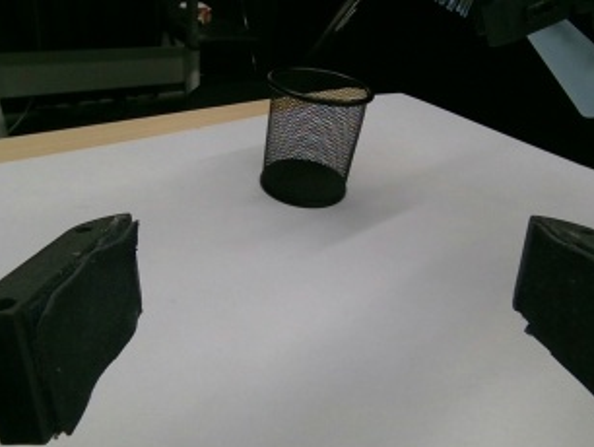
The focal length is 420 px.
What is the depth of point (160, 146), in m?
0.43
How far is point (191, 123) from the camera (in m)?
0.55
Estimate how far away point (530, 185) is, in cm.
48.8
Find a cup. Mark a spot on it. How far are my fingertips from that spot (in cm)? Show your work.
Where the fingertips would meet: pixel (337, 240), depth ≈ 11.2 cm
Cup: pixel (319, 100), depth ≈ 31.7 cm
Ahead = object depth − fingertip depth = 31.7 − 11.2 = 20.5 cm
Right of the fingertips ≈ 0.4 cm
Down from the fingertips ≈ -10.2 cm
Straight-line distance = √(ahead² + right² + down²) = √(20.5² + 0.4² + (-10.2)²) = 22.9 cm
